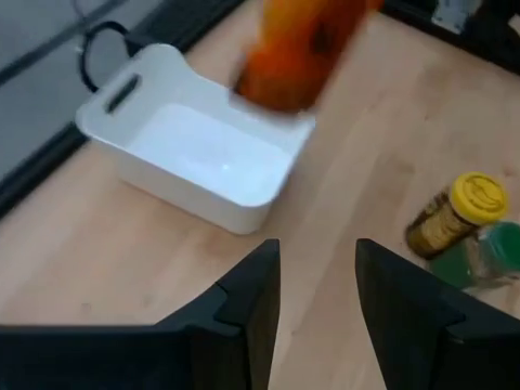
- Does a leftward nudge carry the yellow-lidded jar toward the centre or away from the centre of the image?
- toward the centre
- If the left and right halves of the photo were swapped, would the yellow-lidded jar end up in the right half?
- no
